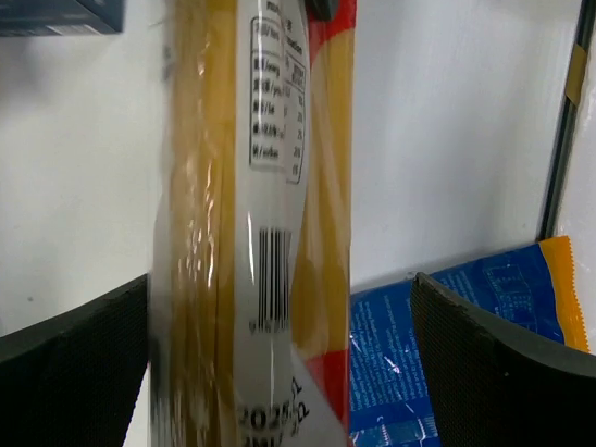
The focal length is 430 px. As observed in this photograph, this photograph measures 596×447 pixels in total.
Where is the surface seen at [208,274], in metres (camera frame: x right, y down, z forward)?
(-0.018, 0.010, 0.087)

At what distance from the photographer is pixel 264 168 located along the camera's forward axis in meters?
0.09

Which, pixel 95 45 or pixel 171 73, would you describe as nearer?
pixel 171 73

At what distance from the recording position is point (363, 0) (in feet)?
1.04

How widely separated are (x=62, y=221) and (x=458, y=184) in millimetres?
317

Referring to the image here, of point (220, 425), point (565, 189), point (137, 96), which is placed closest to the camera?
point (220, 425)

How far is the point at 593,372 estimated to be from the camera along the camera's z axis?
0.07 metres

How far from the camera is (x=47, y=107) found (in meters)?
0.36

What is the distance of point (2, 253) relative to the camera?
36.4 cm

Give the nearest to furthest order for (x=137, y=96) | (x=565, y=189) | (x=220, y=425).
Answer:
1. (x=220, y=425)
2. (x=565, y=189)
3. (x=137, y=96)

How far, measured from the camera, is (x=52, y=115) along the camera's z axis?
355mm

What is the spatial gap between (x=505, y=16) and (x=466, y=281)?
0.19 meters

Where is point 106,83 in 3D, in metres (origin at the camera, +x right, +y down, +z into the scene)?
(-0.156, -0.114, 0.348)

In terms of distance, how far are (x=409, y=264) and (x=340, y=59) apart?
0.21 meters

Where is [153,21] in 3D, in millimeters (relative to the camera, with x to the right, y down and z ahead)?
(-115, -161, 341)

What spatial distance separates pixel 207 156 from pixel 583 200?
301mm

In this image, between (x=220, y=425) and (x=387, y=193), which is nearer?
(x=220, y=425)

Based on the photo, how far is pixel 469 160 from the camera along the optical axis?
309mm

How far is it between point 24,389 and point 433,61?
315 mm

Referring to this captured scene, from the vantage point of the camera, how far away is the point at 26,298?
1.184 ft

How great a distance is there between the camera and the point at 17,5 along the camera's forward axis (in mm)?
304

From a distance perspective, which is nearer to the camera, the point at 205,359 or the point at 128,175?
the point at 205,359

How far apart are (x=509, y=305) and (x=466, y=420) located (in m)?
0.20
